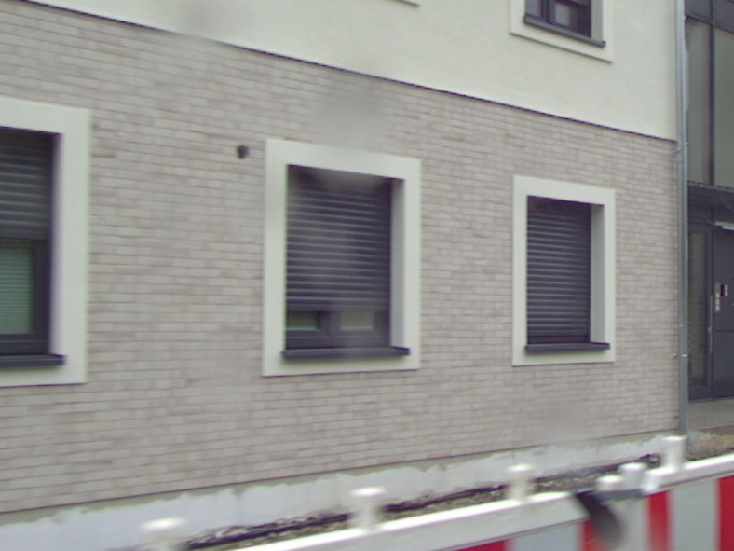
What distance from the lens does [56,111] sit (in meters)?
5.87

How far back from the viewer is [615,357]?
8920mm

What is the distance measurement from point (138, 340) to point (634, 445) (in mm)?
5258

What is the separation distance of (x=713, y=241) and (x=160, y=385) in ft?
30.8

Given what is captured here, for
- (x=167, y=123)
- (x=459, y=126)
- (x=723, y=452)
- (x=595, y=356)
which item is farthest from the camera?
(x=723, y=452)

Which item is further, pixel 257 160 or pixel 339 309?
pixel 339 309

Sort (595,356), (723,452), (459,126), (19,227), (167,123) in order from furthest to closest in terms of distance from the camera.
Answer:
(723,452), (595,356), (459,126), (167,123), (19,227)

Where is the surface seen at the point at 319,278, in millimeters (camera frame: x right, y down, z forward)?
(-343, 23, 7107)

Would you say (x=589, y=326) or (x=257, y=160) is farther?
(x=589, y=326)

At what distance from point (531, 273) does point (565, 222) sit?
2.13 feet

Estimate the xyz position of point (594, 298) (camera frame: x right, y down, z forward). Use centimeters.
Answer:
(227, 22, 901)

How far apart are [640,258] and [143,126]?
524cm

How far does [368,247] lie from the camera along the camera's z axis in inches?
293

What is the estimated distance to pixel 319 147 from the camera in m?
6.96

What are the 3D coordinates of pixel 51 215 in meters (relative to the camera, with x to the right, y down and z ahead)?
(-1.94, -0.35, 5.96)

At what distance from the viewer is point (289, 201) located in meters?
6.76

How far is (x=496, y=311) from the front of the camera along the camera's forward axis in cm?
799

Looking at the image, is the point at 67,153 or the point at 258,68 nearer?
the point at 67,153

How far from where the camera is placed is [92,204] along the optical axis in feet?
19.6

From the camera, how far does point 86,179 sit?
597 centimetres

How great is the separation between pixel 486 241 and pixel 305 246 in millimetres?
1769

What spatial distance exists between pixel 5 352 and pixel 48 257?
0.62m

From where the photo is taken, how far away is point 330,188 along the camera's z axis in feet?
23.6
